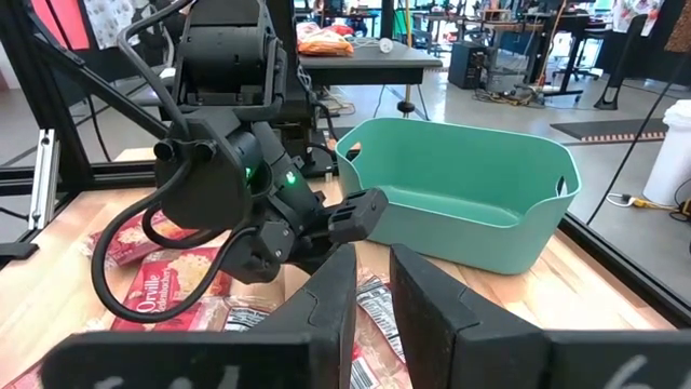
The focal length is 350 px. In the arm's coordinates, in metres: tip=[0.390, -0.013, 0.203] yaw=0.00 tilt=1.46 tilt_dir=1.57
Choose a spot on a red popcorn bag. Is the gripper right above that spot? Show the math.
Red popcorn bag: at (131, 246)
Going straight down, the gripper lands: below the picture
Offset right in the picture ≈ -0.259 m
Offset up in the picture ≈ 0.253 m
Picture right, in the arm's axes = (cos(yaw), sin(yaw)) = (cos(0.00), sin(0.00)) = (1.000, 0.000)
Picture up, in the arm's axes = (-sin(yaw), cos(yaw)) = (0.000, 1.000)
Move = offset right * picture right + offset up * picture up = -0.259 * (1.000, 0.000) + 0.253 * (0.000, 1.000) = (-0.259, 0.253) m
New position = tip + move = (0.390, -0.013) + (-0.259, 0.253) = (0.131, 0.240) m
Length of the move = sqrt((-0.259)^2 + 0.253^2) = 0.362 m
Lined up (within 0.02 m)? 0.362 >= 0.02, so no
